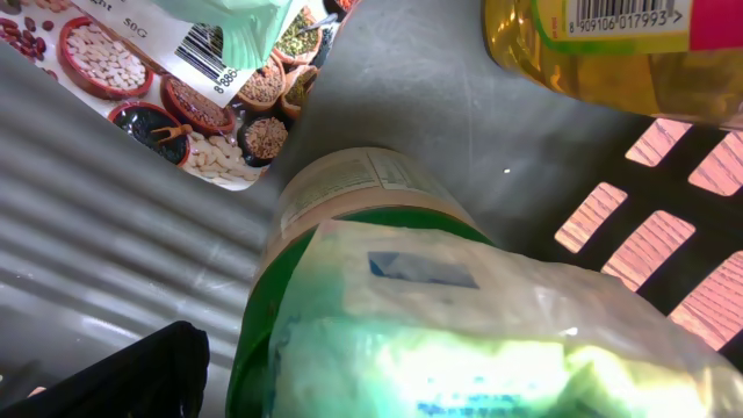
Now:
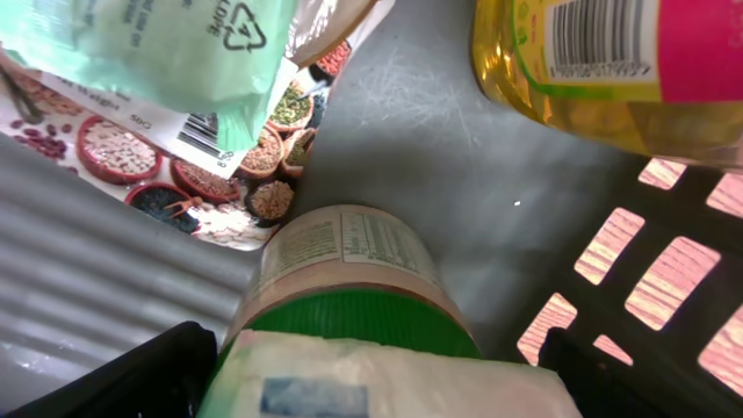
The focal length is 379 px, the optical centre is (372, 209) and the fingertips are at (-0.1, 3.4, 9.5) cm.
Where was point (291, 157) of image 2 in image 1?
[291, 94]
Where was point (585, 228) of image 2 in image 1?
[568, 201]
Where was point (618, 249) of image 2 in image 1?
[588, 229]
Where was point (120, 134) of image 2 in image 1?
[108, 42]
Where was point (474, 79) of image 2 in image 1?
[482, 42]
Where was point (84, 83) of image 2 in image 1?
out of view
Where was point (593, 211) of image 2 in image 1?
[577, 186]
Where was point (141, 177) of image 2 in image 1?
[127, 94]
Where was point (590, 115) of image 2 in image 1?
[602, 76]
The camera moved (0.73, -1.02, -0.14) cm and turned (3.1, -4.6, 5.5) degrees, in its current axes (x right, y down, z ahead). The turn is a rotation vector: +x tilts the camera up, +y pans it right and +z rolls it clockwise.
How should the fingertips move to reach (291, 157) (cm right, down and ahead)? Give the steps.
In image 1: (291, 94)
Lens distortion: small
Without the rotation = (291, 94) rotated by (-3.1, 4.6, -5.5) degrees = (314, 124)
Shift in y = 124 - 157 = -33 px
Pixels from centre = 124 - 209 = -85 px
Depth = (focal length * move down - pixels from centre * move ahead) / shift = (379 * (-1.02) - (-85) * (-0.14)) / (-33) = (-386.58 - 11.9) / (-33) = -398.48 / (-33) = 12.1 cm
Right of the camera = (x - centre x) * depth / focal length = (291 - 372) * 12.1 / 379 = -2.6 cm
Down from the camera = (y - centre y) * depth / focal length = (157 - 209) * 12.1 / 379 = -1.7 cm
Offset = (right, down, depth) - fingertips = (-2.6, -1.7, 12.1) - (-0.1, 3.4, 9.5) = (-2.5, -5.1, 2.6) cm
Between the fingers? no
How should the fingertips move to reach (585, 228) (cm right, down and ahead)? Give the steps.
In image 1: (568, 201)
Lens distortion: small
Without the rotation = (568, 201) rotated by (-3.1, 4.6, -5.5) degrees = (607, 200)
Shift in y = 200 - 228 = -28 px
Pixels from centre = 200 - 209 = -9 px
Depth = (focal length * move down - pixels from centre * move ahead) / shift = (379 * (-1.02) - (-9) * (-0.14)) / (-28) = (-386.58 - 1.26) / (-28) = -387.84 / (-28) = 13.9 cm
Right of the camera = (x - centre x) * depth / focal length = (585 - 372) * 13.9 / 379 = 7.8 cm
Down from the camera = (y - centre y) * depth / focal length = (228 - 209) * 13.9 / 379 = 0.7 cm
Offset = (right, down, depth) - fingertips = (7.8, 0.7, 13.9) - (-0.1, 3.4, 9.5) = (7.9, -2.7, 4.4) cm
Between the fingers? no
